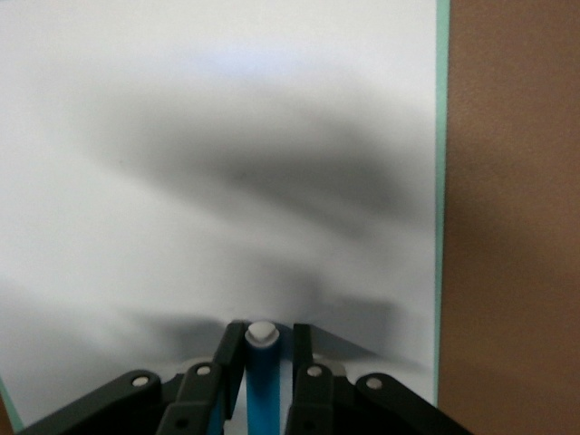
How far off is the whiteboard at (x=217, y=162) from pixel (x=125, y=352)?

0.106 meters

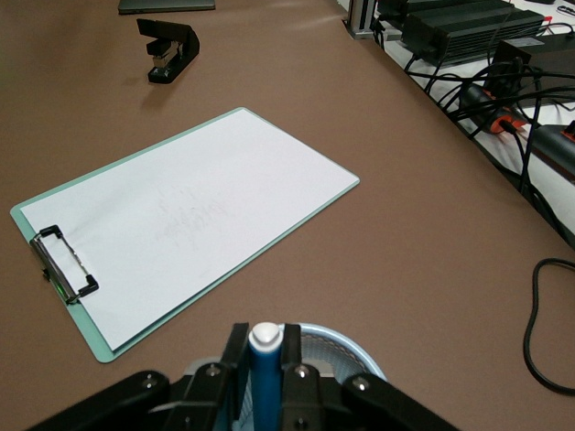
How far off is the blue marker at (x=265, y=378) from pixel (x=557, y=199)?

0.429 meters

